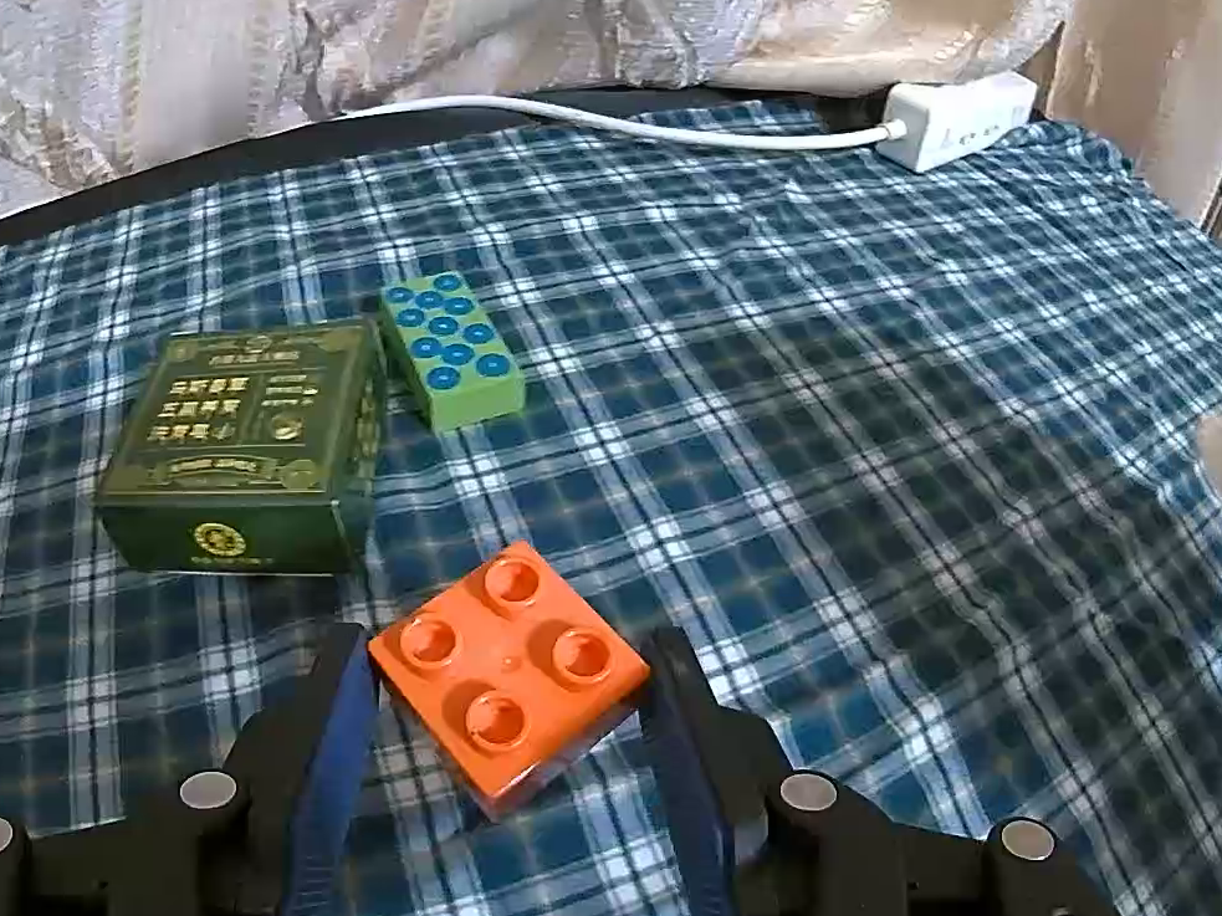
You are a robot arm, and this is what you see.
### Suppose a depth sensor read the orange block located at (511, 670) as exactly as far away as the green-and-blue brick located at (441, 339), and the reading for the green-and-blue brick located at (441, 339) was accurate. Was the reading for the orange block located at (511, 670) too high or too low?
Too high.

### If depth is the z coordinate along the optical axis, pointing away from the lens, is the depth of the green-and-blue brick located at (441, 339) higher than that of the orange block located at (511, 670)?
Yes.

